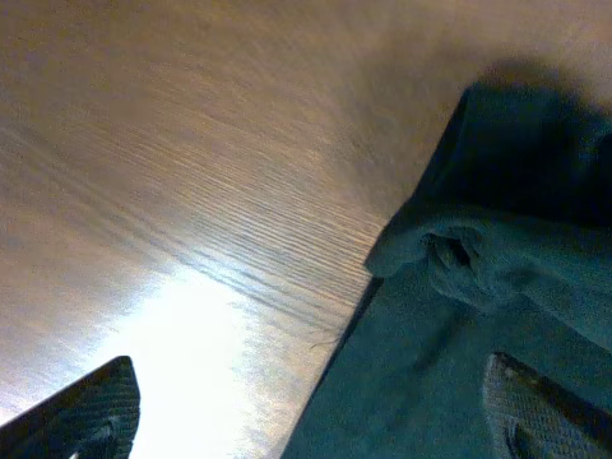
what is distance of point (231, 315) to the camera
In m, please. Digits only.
0.251
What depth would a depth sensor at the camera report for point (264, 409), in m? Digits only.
0.259
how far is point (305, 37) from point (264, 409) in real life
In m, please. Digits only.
0.215
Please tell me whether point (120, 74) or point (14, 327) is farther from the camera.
point (14, 327)
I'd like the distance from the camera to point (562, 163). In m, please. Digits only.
0.167
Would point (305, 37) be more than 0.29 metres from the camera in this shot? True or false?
False
